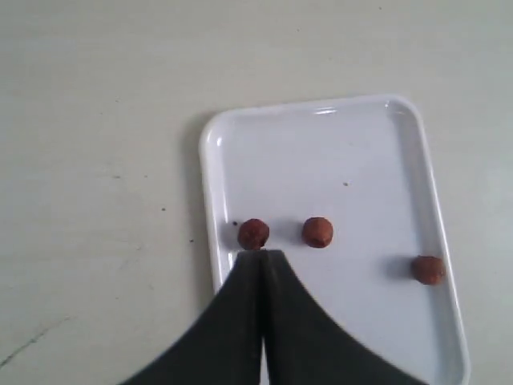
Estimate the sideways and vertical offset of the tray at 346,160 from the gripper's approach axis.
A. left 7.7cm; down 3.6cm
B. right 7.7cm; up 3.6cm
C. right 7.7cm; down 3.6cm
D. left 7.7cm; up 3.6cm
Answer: C
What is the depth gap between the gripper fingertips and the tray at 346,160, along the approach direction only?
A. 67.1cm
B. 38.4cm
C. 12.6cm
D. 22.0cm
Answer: D
